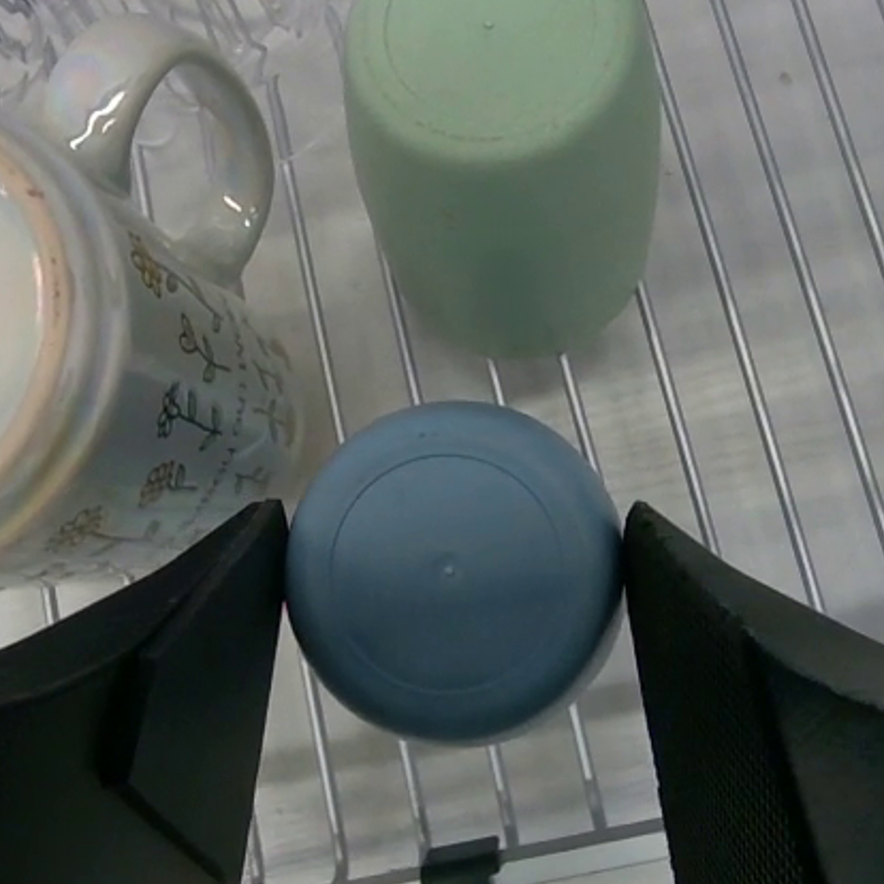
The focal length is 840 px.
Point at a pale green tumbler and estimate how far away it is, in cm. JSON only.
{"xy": [496, 67], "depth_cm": 14.5}
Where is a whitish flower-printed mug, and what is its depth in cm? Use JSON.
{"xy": [11, 396], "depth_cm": 13.0}
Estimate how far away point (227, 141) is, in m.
0.22
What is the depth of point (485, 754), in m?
0.27
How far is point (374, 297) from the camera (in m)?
0.30
